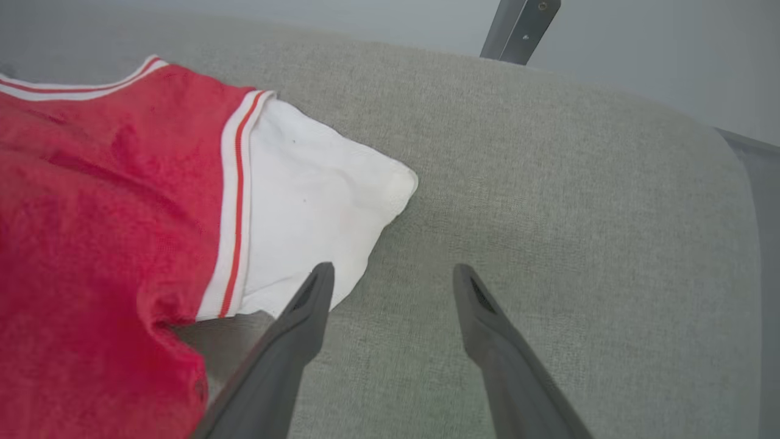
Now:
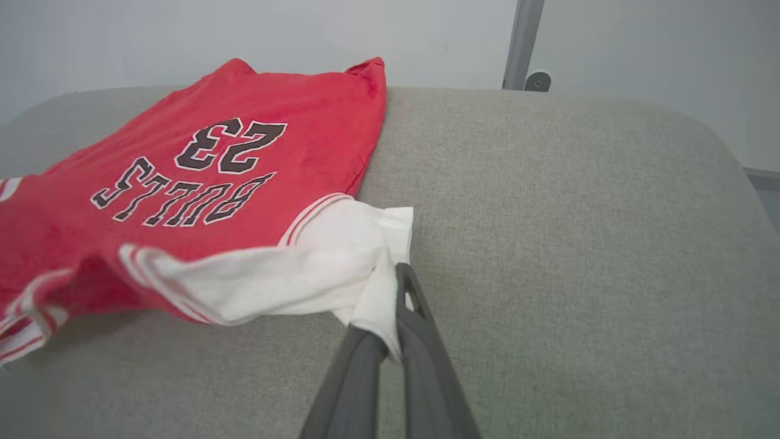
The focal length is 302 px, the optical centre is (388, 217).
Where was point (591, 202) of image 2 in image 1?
[557, 303]
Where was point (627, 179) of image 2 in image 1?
[602, 262]
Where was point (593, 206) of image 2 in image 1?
[558, 308]
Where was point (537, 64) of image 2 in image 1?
out of view
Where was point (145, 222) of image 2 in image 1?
out of view
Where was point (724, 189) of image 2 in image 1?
[697, 269]
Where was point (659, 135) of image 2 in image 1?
[649, 181]
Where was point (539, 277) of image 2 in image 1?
[485, 417]
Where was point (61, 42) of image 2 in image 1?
out of view
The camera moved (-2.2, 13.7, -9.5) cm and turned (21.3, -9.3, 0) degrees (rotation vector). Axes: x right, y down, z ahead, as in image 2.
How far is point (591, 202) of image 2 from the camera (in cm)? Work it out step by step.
In image 1: (557, 303)
Lens distortion: small
Corrected for the turn = (557, 303) rotated by (-21.3, 9.3, 0) degrees = (679, 470)
Shift in y = 470 - 202 = 268 px
Pixels from centre = 470 - 217 = 253 px
Depth = (focal length * move down - pixels from centre * move ahead) / shift = (302 * 13.7 - 253 * (-9.5)) / 268 = (4137.4 - (-2403.5)) / 268 = 6540.9 / 268 = 24.4 cm
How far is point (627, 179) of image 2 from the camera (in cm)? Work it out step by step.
In image 1: (602, 262)
Lens distortion: small
Corrected for the turn = (602, 262) rotated by (-21.3, 9.3, 0) degrees = (730, 409)
Shift in y = 409 - 179 = 230 px
Pixels from centre = 409 - 217 = 192 px
Depth = (focal length * move down - pixels from centre * move ahead) / shift = (302 * 13.7 - 192 * (-9.5)) / 230 = (4137.4 - (-1824)) / 230 = 5961.4 / 230 = 25.9 cm
